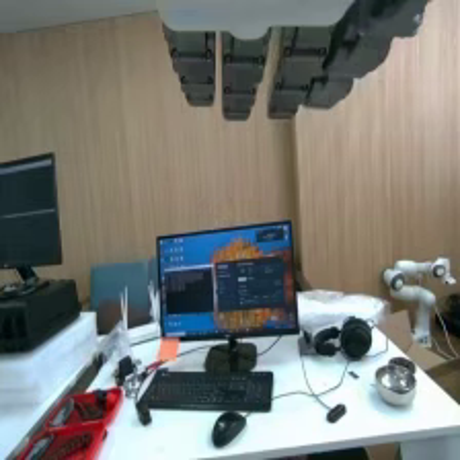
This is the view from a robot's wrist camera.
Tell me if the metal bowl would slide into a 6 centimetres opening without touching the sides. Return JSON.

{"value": false}

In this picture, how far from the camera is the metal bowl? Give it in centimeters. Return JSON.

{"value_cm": 80.3}

